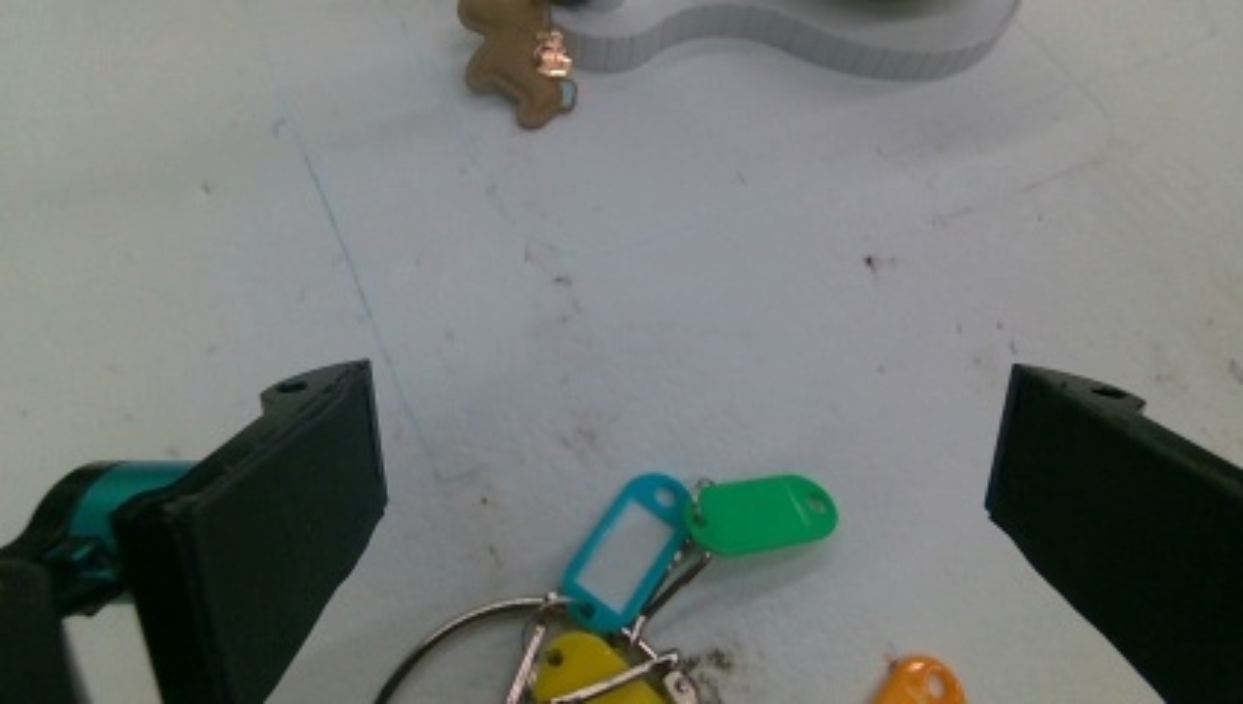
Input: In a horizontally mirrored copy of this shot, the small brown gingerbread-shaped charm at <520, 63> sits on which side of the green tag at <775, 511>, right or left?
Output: Right.
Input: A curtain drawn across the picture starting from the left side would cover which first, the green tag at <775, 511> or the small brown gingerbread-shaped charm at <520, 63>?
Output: The small brown gingerbread-shaped charm.
